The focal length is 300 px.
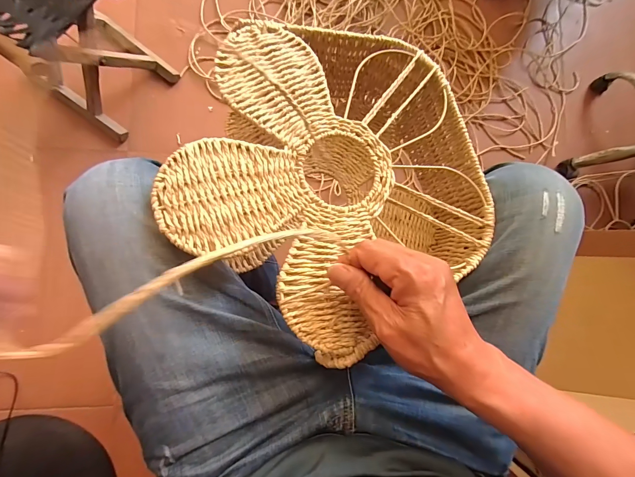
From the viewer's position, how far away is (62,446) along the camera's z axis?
2.143 ft

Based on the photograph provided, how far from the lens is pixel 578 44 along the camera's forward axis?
0.87 m

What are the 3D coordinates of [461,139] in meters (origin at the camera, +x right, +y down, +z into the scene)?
(0.168, -0.115, 0.354)

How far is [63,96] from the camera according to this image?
26.94 inches

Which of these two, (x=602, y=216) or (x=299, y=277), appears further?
(x=602, y=216)

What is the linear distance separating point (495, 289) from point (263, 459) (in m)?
0.29

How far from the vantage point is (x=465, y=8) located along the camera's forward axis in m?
0.85

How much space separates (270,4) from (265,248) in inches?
28.75

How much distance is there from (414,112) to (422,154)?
0.06m

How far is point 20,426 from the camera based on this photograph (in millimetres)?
655

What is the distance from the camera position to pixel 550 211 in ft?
1.02

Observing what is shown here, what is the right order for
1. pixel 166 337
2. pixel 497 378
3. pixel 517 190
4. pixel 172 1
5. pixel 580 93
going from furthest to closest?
pixel 580 93, pixel 172 1, pixel 517 190, pixel 166 337, pixel 497 378

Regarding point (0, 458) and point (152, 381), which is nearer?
point (152, 381)

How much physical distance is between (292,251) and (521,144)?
0.86 meters

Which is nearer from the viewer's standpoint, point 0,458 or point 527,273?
point 527,273

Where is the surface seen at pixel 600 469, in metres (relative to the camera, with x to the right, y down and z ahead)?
(0.208, 0.170, 0.223)

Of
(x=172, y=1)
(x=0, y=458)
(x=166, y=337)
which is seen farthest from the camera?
(x=172, y=1)

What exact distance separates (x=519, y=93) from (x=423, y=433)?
3.021ft

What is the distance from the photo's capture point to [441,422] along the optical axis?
32.0 centimetres

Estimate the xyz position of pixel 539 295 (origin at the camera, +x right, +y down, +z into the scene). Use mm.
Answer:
(229, 58, 314)

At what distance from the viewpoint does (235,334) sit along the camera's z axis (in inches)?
12.83

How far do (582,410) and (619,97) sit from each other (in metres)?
0.99

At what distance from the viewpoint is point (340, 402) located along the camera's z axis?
12.33 inches
